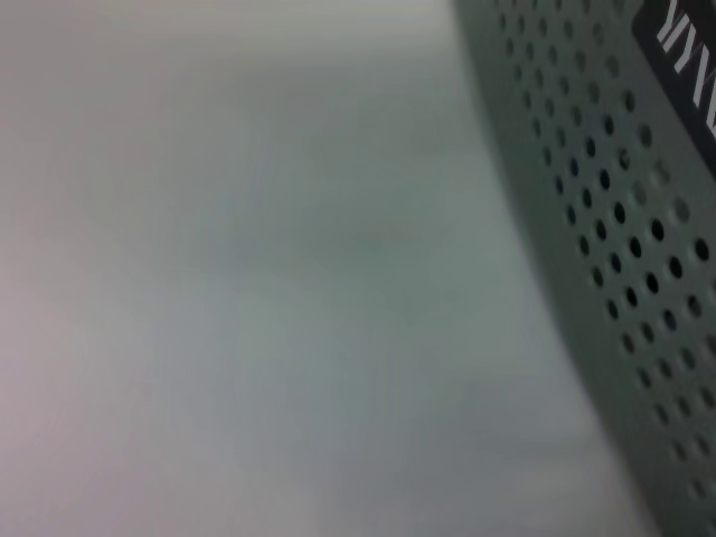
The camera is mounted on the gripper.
nearer to lens (point x=648, y=132 / point x=480, y=508):
Point x=648, y=132.
camera-to-point x=13, y=506 distance:
18.7 centimeters.
point x=25, y=386 distance from lens:
20.0 centimeters.
range to point x=517, y=250:
24.1 centimeters.
point x=603, y=324 z-depth:
20.0 centimeters.
